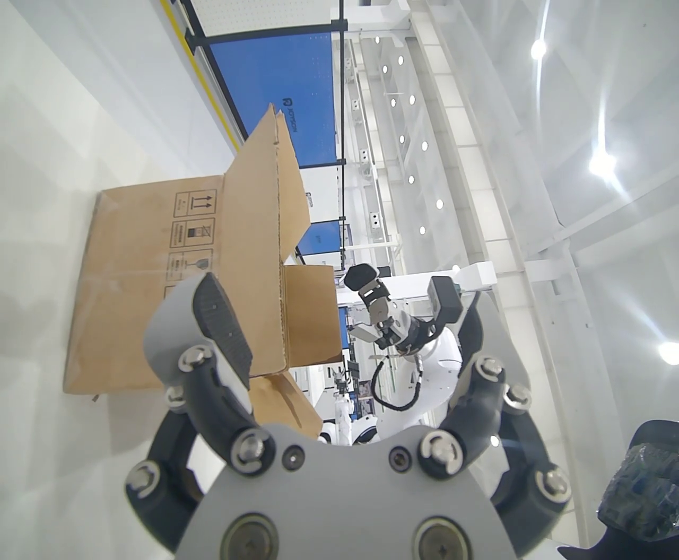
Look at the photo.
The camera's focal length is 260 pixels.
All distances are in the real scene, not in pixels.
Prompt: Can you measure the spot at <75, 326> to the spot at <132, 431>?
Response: It's about 0.5 feet.

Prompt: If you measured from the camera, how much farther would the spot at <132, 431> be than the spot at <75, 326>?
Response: Just about 0.2 feet.

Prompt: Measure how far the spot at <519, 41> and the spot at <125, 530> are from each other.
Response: The distance is about 20.0 feet.

